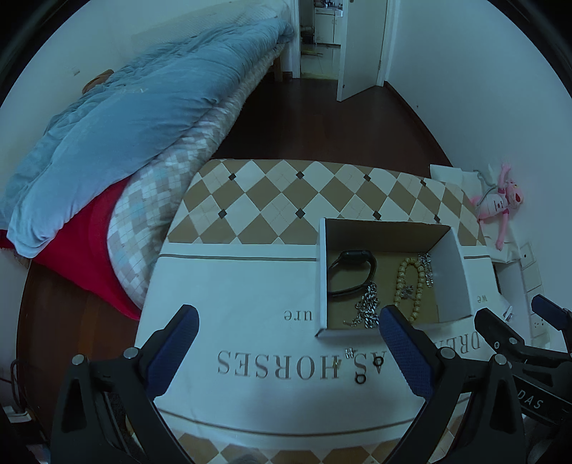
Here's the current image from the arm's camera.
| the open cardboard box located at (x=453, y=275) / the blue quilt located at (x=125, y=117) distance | 59 cm. |
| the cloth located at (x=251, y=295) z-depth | 27 cm. |
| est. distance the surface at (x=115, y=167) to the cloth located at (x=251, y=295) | 33 cm. |
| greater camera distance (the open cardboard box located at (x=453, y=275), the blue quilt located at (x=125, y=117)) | The blue quilt. |
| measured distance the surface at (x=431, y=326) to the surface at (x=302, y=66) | 281 cm. |
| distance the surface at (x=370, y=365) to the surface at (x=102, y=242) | 44 cm. |
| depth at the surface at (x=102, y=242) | 27 cm. |
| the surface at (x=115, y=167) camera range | 29 cm. |
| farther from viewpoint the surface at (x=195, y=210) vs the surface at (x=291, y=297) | The surface at (x=195, y=210). |
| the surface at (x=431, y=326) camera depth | 19 cm. |
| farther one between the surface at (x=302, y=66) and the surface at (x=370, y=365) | The surface at (x=302, y=66). |
